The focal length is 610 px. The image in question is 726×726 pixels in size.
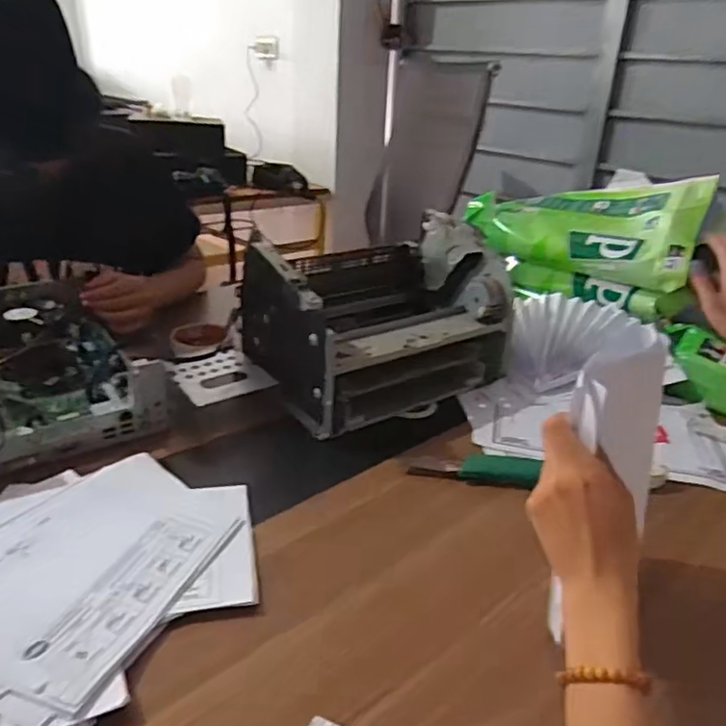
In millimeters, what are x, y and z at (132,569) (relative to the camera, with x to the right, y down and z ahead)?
(-185, 166, 493)

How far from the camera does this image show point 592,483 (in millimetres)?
391

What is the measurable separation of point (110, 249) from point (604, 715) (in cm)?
186.0

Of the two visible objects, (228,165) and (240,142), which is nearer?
(228,165)

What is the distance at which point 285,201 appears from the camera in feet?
7.648

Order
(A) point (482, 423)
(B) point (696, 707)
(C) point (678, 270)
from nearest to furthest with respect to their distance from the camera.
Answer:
(B) point (696, 707), (A) point (482, 423), (C) point (678, 270)

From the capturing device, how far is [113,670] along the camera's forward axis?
0.415 metres

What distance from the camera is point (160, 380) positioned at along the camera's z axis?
0.687 meters

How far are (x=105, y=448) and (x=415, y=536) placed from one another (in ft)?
1.118

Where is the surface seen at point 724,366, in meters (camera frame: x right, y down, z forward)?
(0.465, 0.004, 0.790)

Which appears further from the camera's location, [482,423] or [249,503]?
[482,423]

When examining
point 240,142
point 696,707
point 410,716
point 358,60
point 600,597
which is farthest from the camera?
point 240,142

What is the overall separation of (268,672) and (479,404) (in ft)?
1.495

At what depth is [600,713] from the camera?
32.8 centimetres

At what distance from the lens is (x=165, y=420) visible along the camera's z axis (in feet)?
2.245

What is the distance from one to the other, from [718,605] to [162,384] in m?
0.613

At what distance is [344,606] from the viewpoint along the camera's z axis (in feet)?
1.610

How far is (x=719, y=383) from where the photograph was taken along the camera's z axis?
0.795 metres

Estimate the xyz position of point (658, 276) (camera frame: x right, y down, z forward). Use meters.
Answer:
(0.434, -0.127, 0.904)

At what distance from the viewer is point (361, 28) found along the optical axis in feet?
6.826

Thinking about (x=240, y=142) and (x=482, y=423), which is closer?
(x=482, y=423)

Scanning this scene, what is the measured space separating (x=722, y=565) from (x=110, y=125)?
5.935 ft

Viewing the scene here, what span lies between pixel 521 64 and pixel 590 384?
201.5 centimetres
